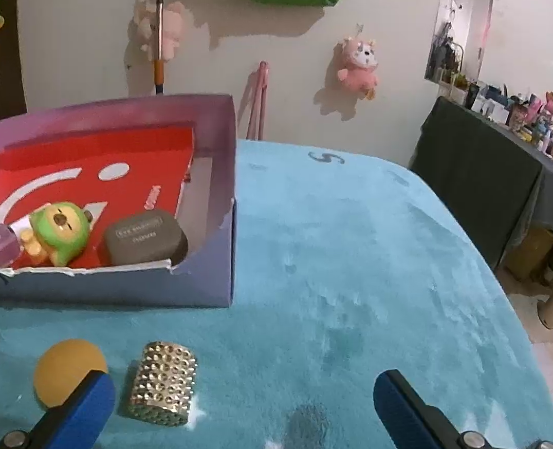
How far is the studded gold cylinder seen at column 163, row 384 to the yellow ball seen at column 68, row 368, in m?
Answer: 0.047 meters
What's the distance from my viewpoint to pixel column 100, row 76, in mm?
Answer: 1053 millimeters
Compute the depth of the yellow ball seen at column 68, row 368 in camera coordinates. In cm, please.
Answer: 10.3 centimeters
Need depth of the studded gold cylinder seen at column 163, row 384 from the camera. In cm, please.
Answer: 10.2 centimeters
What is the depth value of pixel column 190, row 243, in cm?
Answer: 20.7 centimeters
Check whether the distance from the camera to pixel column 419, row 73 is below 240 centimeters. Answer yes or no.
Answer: yes
